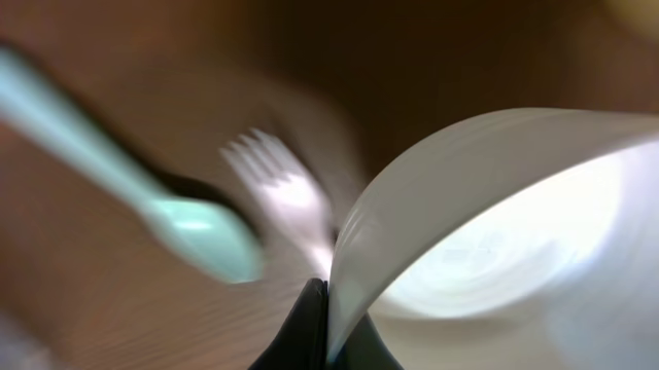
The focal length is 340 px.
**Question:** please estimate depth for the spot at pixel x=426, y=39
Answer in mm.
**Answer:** 128 mm

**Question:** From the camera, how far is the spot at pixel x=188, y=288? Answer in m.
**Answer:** 0.180 m

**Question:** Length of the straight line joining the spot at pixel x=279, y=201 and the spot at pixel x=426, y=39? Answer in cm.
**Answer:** 9.3 cm

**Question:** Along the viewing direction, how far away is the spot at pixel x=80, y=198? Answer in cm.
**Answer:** 16.4 cm

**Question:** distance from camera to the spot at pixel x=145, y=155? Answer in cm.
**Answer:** 15.3 cm

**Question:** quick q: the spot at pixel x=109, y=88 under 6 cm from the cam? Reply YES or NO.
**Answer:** NO

